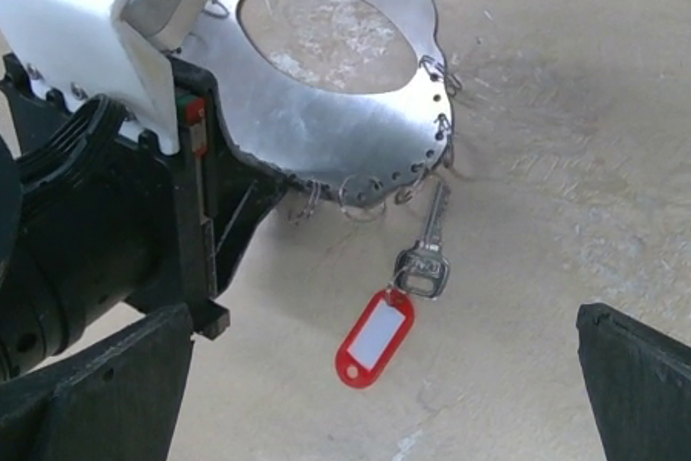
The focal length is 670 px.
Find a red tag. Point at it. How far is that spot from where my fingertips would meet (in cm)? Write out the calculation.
Where the fingertips would meet: at (384, 299), depth ~ 14.8 cm
Red tag: at (383, 326), depth ~ 30.1 cm
Forward = object depth - fingertip depth = 30.1 - 14.8 = 15.3 cm
Right of the fingertips ~ -0.3 cm
Down from the fingertips ~ 3.9 cm
Distance = sqrt(forward**2 + right**2 + down**2) = sqrt(15.3**2 + (-0.3)**2 + 3.9**2) = 15.8 cm
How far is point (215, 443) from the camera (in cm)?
32.4
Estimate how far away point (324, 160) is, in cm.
32.9
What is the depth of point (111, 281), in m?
0.205
